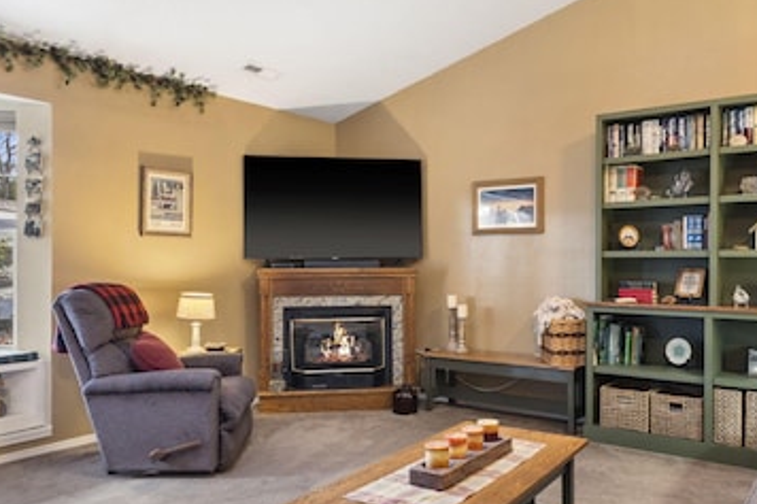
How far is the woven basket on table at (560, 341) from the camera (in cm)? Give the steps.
Edge pixels: (563, 318), (563, 365)
Physical size ≈ 32.8 cm
Apparent size = 365 − 318 = 47 px
Focal length ≈ 640 px
Depth = focal length × physical size ÷ apparent size = 640 × 32.8 ÷ 47 = 446.6 cm
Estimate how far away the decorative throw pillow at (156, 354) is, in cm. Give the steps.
Edge pixels: (130, 357), (180, 357)
Physical size ≈ 29.4 cm
Apparent size = 180 − 130 = 50 px
Depth = focal length × physical size ÷ apparent size = 640 × 29.4 ÷ 50 = 376.3 cm
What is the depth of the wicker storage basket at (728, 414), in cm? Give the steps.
Edge pixels: (728, 388), (728, 446)
Physical size ≈ 34.3 cm
Apparent size = 446 − 388 = 58 px
Depth = focal length × physical size ÷ apparent size = 640 × 34.3 ÷ 58 = 378.5 cm
